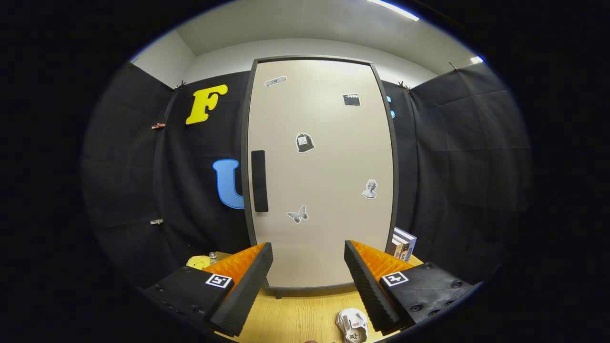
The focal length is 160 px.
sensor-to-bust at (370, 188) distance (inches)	13.3
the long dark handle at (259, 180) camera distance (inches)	12.4
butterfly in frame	YES.
